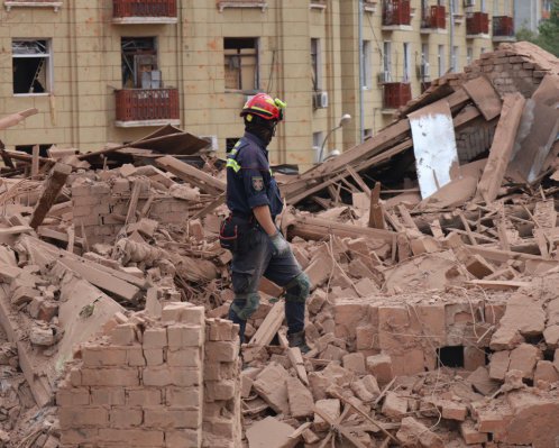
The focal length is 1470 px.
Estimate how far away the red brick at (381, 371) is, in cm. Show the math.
Edges: (381, 353), (381, 385)
Real size ≈ 22.0 cm
Size in the image = 385 - 353 = 32 px
Distance from the camera = focal length × real size / size in the image = 1470 × 22.0 / 32 = 1010.6 cm
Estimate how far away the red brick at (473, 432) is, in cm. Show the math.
Edges: (460, 433), (486, 433)
Real size ≈ 16.9 cm
Size in the image = 486 - 460 = 26 px
Distance from the camera = focal length × real size / size in the image = 1470 × 16.9 / 26 = 955.5 cm
